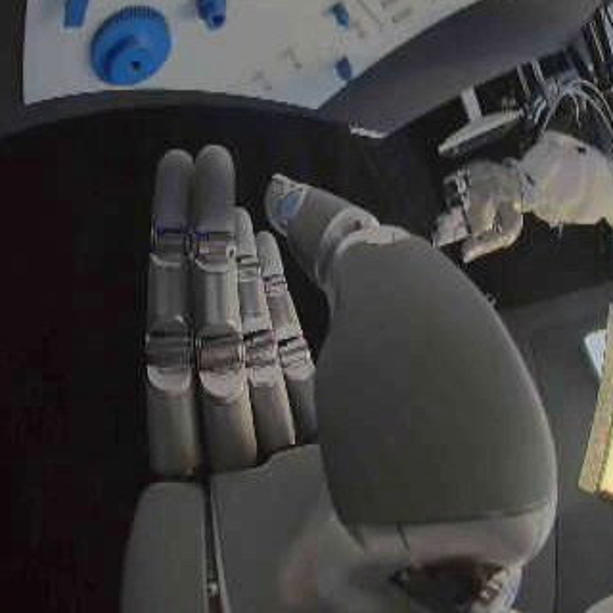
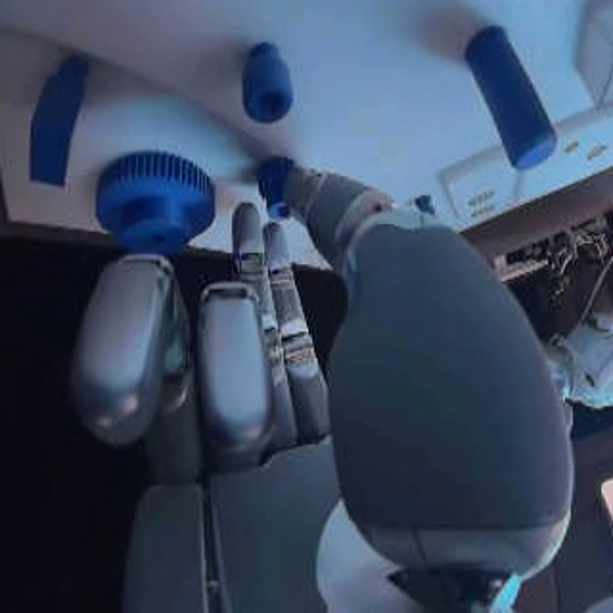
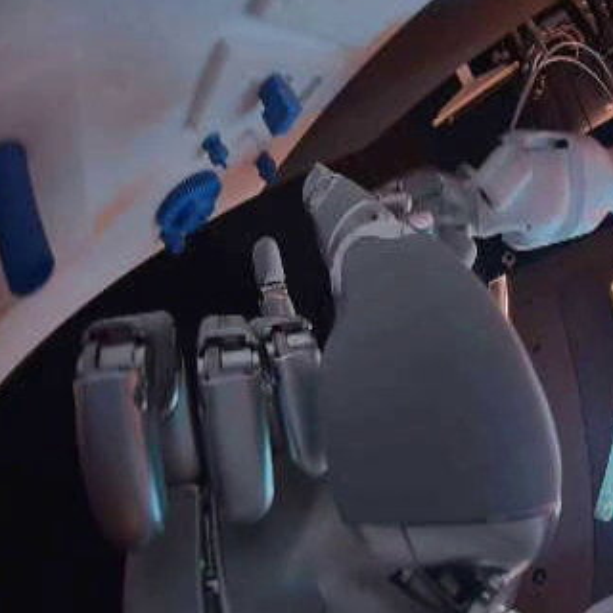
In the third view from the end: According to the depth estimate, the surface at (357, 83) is 35.1cm from the camera.
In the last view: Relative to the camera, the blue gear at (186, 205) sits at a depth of 20.0cm.
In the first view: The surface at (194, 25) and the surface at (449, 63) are 45.9cm apart.
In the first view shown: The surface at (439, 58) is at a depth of 33.0cm.
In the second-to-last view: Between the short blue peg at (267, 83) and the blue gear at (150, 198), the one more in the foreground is the short blue peg.
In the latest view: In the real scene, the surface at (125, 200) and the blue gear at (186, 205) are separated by 6.1cm, point to point.
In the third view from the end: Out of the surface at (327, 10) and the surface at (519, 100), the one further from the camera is the surface at (519, 100).
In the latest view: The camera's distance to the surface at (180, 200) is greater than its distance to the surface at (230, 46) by 8.9cm.
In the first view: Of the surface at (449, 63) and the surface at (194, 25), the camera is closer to the surface at (194, 25).
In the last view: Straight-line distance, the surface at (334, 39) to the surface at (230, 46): 7.8cm.
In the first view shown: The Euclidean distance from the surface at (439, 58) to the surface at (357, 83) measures 16.2cm.
